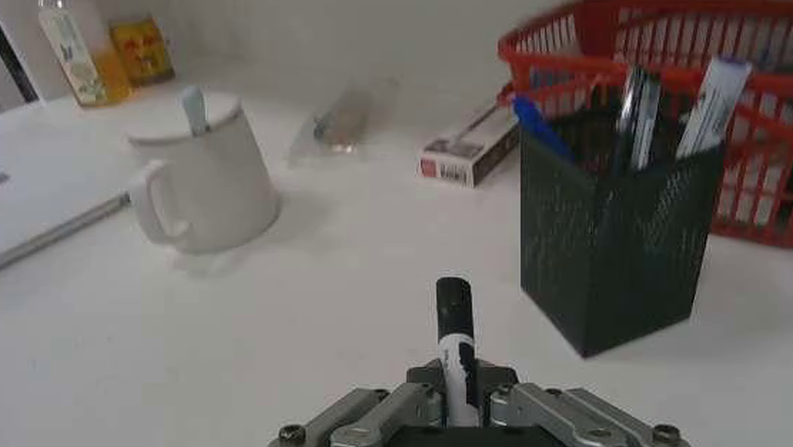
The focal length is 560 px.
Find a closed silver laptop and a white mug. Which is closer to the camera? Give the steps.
Closed silver laptop: pixel (23, 190), depth ≈ 52.3 cm
White mug: pixel (204, 174), depth ≈ 39.3 cm
Comparison: 39.3 < 52.3
Closer: white mug
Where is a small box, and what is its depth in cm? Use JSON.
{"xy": [472, 146], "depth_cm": 47.6}
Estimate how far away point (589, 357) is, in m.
0.301
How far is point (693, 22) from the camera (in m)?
0.452
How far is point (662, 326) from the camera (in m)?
0.310
